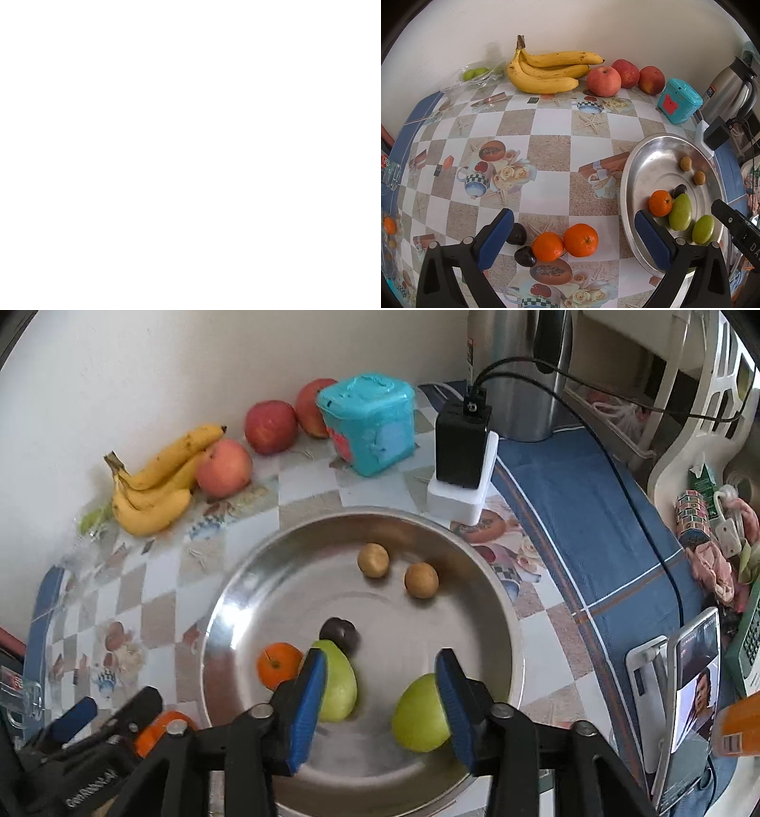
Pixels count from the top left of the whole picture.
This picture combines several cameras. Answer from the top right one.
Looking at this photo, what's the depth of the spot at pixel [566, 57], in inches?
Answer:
Depth: 10.1 in.
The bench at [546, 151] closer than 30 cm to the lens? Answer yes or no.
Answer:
Yes
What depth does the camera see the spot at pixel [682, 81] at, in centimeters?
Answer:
It's about 21.5 cm away.
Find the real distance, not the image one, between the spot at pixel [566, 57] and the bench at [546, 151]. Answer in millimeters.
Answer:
Approximately 226 mm.
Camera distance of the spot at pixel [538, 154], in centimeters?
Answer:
Close to 21.7 cm.
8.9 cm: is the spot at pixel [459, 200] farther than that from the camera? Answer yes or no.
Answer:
Yes
